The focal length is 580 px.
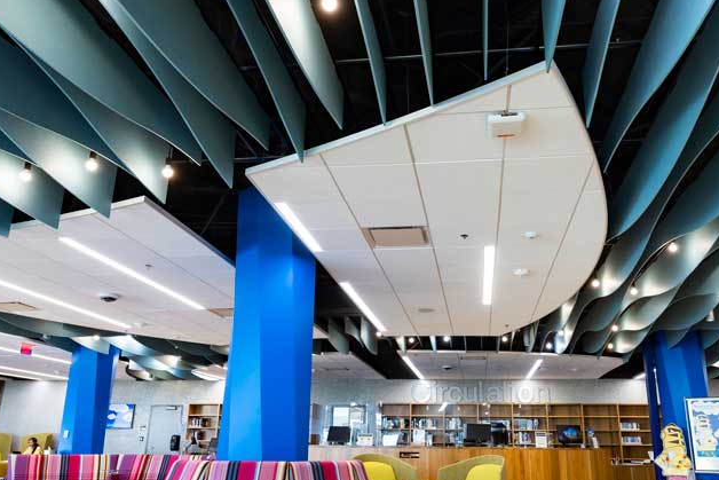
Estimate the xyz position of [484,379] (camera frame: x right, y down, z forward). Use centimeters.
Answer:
(337, 373, 1490)

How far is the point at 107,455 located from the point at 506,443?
7.09 meters

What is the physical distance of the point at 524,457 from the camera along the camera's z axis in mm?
10253

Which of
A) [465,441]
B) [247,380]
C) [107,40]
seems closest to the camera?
[107,40]

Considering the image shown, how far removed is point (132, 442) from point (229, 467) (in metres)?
14.2

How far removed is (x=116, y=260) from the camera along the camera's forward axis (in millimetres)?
7037

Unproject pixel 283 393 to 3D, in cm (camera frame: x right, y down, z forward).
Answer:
(-72, 151, 567)

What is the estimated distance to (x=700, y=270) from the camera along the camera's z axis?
7.04 meters

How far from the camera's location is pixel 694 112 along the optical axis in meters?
3.62

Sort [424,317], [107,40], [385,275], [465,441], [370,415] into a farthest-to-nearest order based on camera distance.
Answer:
[370,415] → [465,441] → [424,317] → [385,275] → [107,40]

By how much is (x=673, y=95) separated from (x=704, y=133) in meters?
0.43

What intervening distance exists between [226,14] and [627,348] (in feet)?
31.7

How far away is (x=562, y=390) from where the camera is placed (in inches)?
580

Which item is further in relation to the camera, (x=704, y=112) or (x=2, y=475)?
(x=2, y=475)

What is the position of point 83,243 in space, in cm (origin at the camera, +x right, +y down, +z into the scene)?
(-290, 7, 657)

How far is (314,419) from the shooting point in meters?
15.5

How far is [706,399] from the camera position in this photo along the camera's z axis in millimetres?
8917

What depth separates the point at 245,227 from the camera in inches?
248

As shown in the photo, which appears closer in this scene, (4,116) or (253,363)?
(4,116)

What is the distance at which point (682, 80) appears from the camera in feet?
12.4

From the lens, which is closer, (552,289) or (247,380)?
(247,380)

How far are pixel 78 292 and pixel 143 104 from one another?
16.9 feet

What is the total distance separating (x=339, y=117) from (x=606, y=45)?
181 cm
